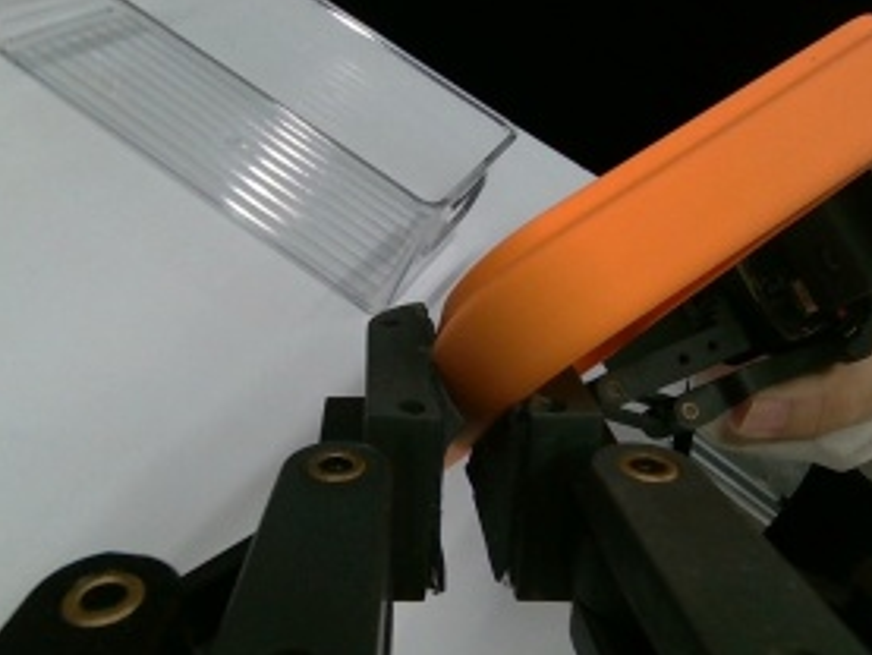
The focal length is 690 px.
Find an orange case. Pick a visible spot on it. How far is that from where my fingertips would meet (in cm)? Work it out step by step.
Where the fingertips would meet: pixel (467, 377), depth ~ 11.2 cm
Orange case: pixel (653, 231), depth ~ 8.5 cm
Ahead = object depth - fingertip depth = 8.5 - 11.2 = -2.7 cm
Right of the fingertips ~ 2.1 cm
Down from the fingertips ~ -1.9 cm
Total distance = sqrt(ahead**2 + right**2 + down**2) = sqrt((-2.7)**2 + 2.1**2 + (-1.9)**2) = 3.9 cm
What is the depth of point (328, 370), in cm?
30.9
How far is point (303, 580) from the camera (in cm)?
5.9
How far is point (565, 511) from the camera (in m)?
0.085
